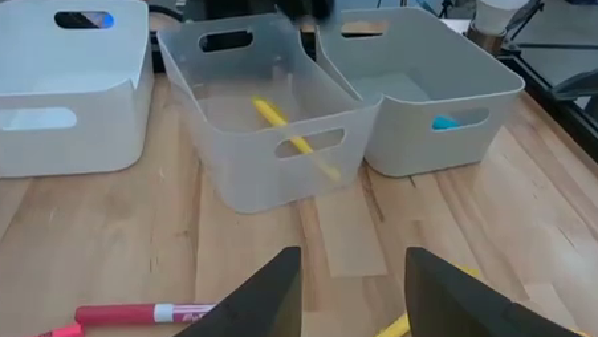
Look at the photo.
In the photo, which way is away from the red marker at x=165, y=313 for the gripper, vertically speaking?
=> Up.
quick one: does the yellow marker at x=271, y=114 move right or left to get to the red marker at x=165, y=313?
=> Left.
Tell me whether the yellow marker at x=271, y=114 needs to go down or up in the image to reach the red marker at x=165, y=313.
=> Down.
